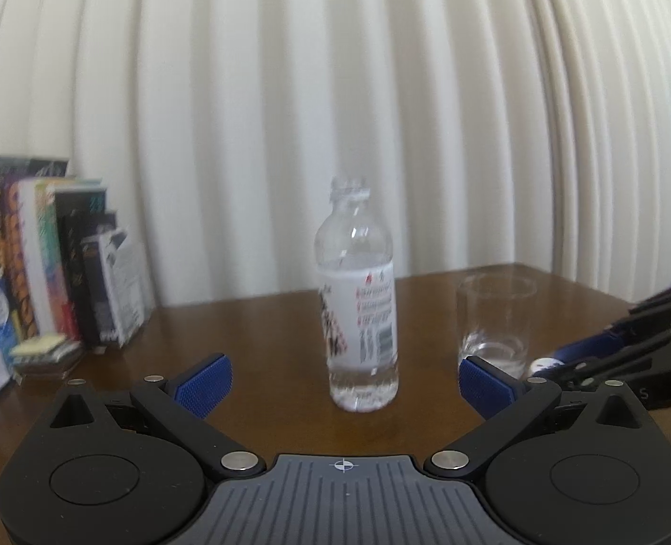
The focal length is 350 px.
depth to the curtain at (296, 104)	59.2 cm
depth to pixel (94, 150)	52.1 cm
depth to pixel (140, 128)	53.6 cm
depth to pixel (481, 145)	66.1 cm
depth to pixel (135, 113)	54.1 cm
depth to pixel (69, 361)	34.1 cm
